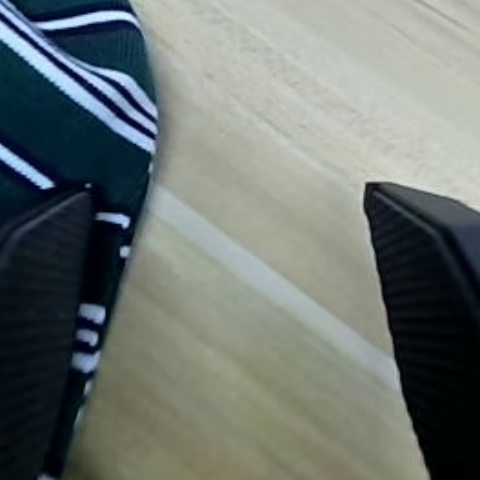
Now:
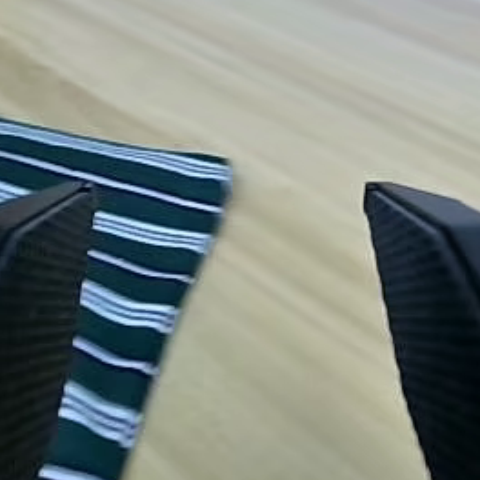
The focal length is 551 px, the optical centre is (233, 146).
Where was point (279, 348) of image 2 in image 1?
out of view
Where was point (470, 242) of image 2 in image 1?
on the gripper
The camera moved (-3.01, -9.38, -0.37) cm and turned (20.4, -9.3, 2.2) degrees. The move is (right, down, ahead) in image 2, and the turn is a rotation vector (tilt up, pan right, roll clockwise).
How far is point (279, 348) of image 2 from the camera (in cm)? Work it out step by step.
In image 1: out of view, so can't triangulate
Depth ≈ 18.0 cm
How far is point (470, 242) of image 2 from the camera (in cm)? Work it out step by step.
In image 1: it moves with the camera, so can't triangulate
Depth ≈ 7.0 cm
